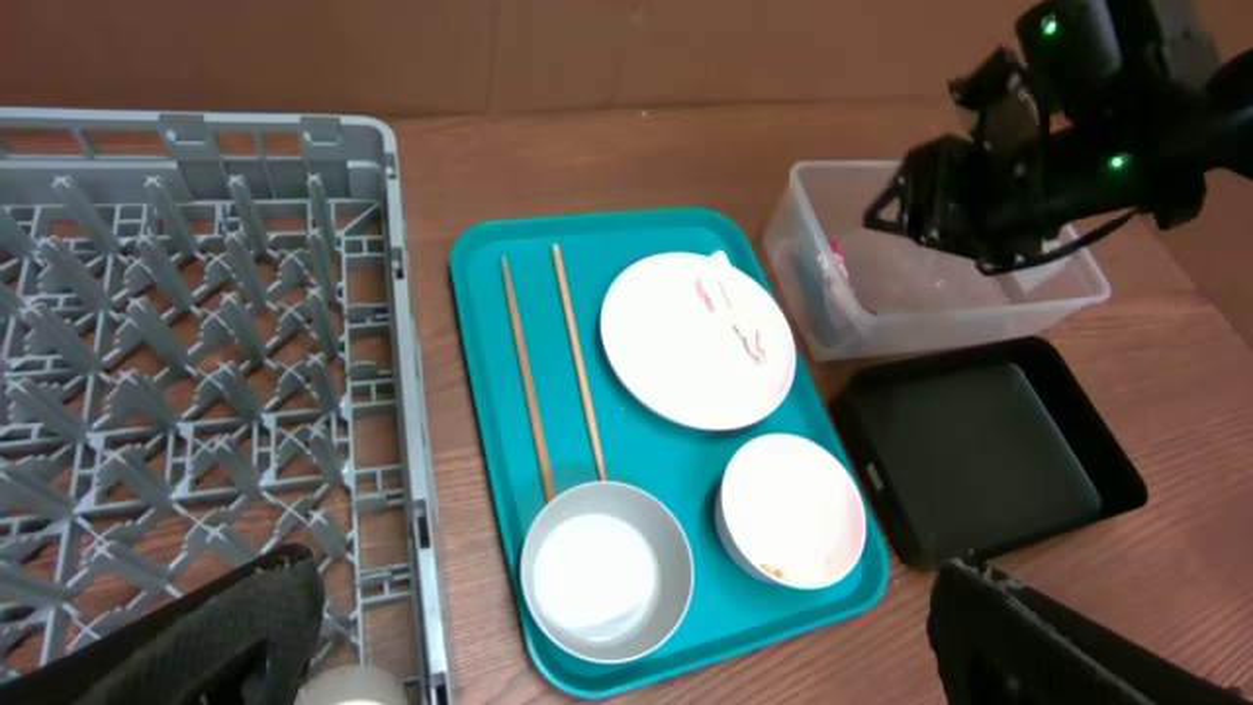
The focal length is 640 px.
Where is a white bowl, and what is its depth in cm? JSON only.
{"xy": [789, 516], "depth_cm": 51.9}
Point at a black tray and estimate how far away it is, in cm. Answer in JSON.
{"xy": [989, 459], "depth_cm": 61.6}
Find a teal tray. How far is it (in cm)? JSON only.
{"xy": [750, 613], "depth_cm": 48.5}
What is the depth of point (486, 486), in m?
0.487
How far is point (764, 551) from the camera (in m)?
0.498
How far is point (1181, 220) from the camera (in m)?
0.344
